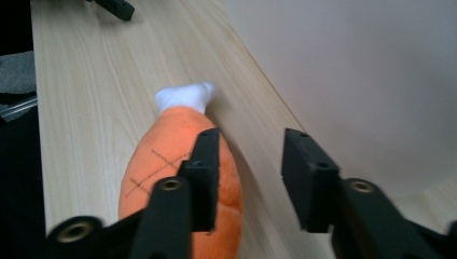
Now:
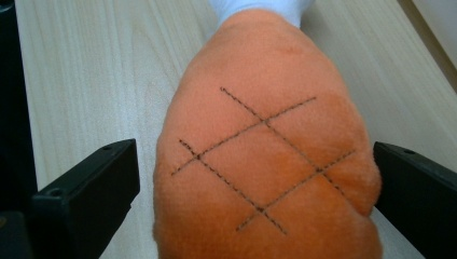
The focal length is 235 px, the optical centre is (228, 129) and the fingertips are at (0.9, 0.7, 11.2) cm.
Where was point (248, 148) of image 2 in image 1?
[162, 176]
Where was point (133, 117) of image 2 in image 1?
[112, 175]
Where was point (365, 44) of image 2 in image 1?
[255, 113]
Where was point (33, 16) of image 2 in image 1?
[50, 121]
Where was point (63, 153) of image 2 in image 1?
[64, 205]
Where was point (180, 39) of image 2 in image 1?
[142, 124]
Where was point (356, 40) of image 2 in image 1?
[249, 111]
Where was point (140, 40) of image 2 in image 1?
[117, 127]
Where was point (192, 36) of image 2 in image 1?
[150, 121]
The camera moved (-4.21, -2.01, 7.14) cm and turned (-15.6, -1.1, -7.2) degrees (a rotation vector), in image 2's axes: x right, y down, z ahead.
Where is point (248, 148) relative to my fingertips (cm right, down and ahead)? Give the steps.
In image 1: (162, 176)
Lens distortion: small
Without the rotation = (162, 176) rotated by (15.6, 1.1, 7.2) degrees = (166, 103)
Parallax in x = 166 - 248 = -82 px
Pixels from centre = 166 - 228 = -62 px
Depth = (focal length * move right - pixels from centre * move ahead) / parallax = (235 * (-4.21) - (-62) * 7.14) / (-82) = (-989.35 - (-442.68)) / (-82) = -546.67 / (-82) = 6.7 cm
Right of the camera = (x - centre x) * depth / focal length = (248 - 228) * 6.7 / 235 = 0.6 cm
Down from the camera = (y - centre y) * depth / focal length = (148 - 129) * 6.7 / 235 = 0.5 cm
From the fingertips = (right, down, depth) - fingertips = (0.6, 0.5, 6.7) - (0.9, 0.7, 11.2) = (-0.3, -0.2, -4.5) cm
Between the fingers? maybe
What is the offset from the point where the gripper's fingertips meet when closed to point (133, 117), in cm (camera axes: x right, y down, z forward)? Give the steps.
In image 1: (112, 175)
Lens distortion: small, but the point shifts too little to triangulate reliably
Estimated depth: about 12.4 cm
Right of the camera = (x - centre x) * depth / focal length = (133 - 228) * 12.4 / 235 = -5.0 cm
Down from the camera = (y - centre y) * depth / focal length = (117 - 129) * 12.4 / 235 = -0.6 cm
From the fingertips = (right, down, depth) - fingertips = (-5.0, -0.6, 12.4) - (0.9, 0.7, 11.2) = (-5.9, -1.3, 1.2) cm
Between the fingers? no
